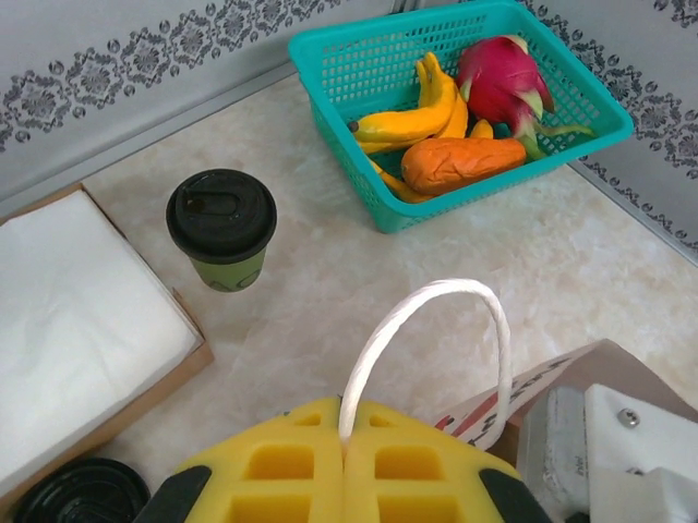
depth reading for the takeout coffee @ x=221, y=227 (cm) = 33.6
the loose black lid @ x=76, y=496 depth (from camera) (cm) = 32.4
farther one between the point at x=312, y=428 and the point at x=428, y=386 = point at x=428, y=386
